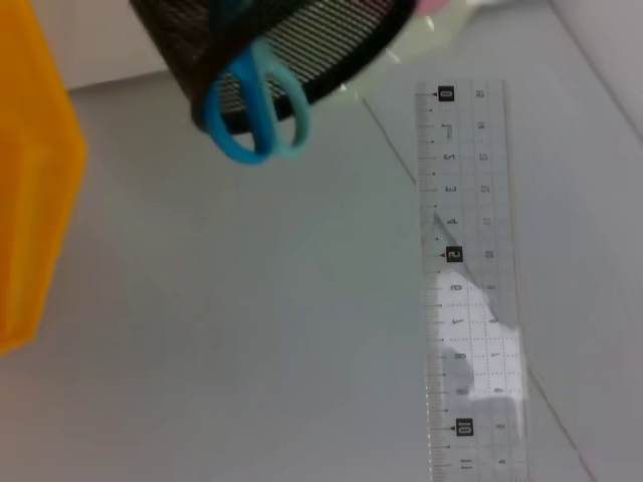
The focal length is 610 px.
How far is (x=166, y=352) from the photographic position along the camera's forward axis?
322mm

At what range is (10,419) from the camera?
273 millimetres

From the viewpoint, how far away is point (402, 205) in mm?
468

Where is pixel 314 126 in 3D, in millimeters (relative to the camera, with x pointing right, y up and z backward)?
(-10, 86, -448)

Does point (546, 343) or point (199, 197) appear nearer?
point (199, 197)

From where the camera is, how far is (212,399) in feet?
1.074

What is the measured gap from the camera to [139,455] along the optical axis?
29.7cm

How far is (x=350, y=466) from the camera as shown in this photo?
14.10 inches

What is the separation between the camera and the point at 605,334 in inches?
21.55

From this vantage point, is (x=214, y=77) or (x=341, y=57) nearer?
(x=214, y=77)

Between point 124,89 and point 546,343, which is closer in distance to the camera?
point 124,89

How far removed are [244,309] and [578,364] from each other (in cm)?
30.6

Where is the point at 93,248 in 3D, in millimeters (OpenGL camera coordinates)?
(-123, -3, -322)

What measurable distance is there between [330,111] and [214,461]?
0.266 metres

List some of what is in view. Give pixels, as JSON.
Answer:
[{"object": "ruler", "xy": [472, 280]}]

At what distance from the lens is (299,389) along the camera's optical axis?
0.358 metres

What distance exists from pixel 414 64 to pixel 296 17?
343mm
